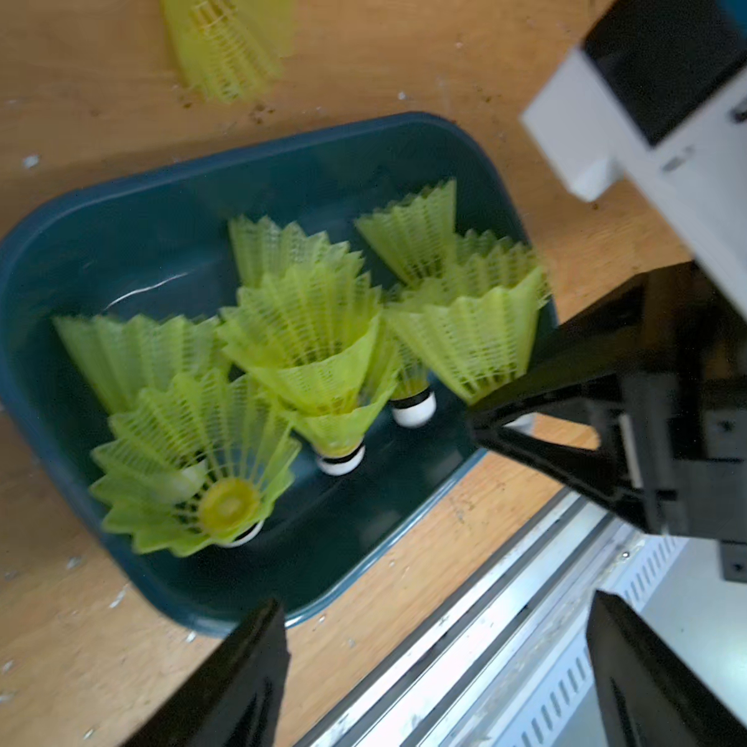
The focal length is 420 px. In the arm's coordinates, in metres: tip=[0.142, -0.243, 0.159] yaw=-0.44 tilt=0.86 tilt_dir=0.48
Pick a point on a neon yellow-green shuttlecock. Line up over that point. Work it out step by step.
Neon yellow-green shuttlecock: at (199, 455)
Going straight down, the gripper lands at: (263, 528)
Gap right in the image ~ -0.036 m
Gap up in the image ~ 0.034 m
Image right, in the arm's axes = (cos(yaw), sin(yaw)) = (cos(-0.44), sin(-0.44)) = (0.905, -0.426)
Image up, in the arm's axes = (-sin(yaw), cos(yaw)) = (0.426, 0.905)
Move = gap right * image right + gap up * image up = -0.036 * (0.905, -0.426) + 0.034 * (0.426, 0.905) = (-0.018, 0.046) m
Target = tip + move = (0.142, -0.243) + (-0.018, 0.046) = (0.124, -0.197) m
Distance to move = sqrt((-0.018)**2 + 0.046**2) = 0.049 m
Lined up before the move (within 0.02 m)? 0.049 >= 0.02, so no
